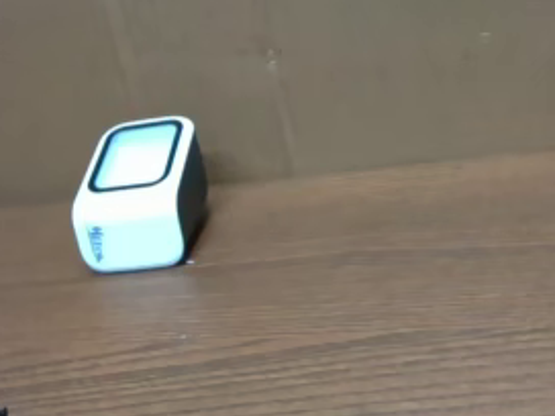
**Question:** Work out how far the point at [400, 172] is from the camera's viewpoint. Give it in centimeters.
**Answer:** ~61.2 cm.

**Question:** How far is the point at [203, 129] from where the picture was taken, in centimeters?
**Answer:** ~66.0 cm.

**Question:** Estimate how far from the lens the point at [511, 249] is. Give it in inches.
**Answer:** ~17.9 in.

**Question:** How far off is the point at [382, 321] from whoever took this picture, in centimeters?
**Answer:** ~41.6 cm.

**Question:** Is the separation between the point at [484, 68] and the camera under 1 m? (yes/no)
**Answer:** Yes.

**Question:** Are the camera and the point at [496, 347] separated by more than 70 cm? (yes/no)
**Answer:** No.

